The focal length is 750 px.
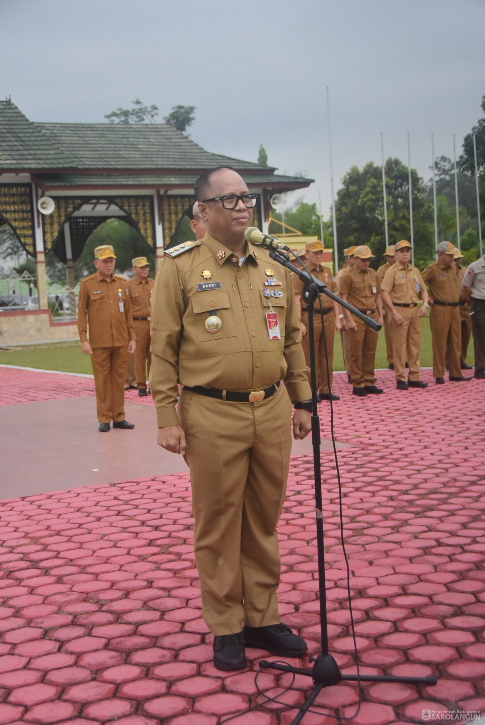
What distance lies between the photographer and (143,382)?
11.8m

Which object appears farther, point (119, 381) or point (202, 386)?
point (119, 381)

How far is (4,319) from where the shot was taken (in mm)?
25484

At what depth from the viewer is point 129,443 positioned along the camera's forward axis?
308 inches

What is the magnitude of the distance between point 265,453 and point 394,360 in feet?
26.3

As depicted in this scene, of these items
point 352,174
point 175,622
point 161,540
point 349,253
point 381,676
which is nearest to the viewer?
point 381,676

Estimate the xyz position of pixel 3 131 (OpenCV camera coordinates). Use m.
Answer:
(-8.45, -8.16, 26.44)

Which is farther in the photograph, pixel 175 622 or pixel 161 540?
pixel 161 540

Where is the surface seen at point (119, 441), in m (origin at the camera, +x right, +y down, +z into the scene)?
(-1.32, 0.85, 8.00)

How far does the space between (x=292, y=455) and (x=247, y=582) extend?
376 cm

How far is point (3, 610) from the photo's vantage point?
3771mm

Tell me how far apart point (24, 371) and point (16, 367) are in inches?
48.1

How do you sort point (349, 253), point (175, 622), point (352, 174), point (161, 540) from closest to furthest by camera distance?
1. point (175, 622)
2. point (161, 540)
3. point (349, 253)
4. point (352, 174)

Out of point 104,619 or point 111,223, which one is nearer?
point 104,619

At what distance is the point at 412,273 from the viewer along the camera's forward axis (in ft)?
35.4

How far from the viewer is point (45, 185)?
2509cm

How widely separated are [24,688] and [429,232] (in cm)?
4696

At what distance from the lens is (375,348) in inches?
405

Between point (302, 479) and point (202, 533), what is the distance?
3018mm

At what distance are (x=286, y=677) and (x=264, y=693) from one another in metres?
0.15

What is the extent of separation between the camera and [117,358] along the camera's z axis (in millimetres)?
8656

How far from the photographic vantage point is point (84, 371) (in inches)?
635

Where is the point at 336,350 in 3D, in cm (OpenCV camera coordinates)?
(216, -27, 1712)
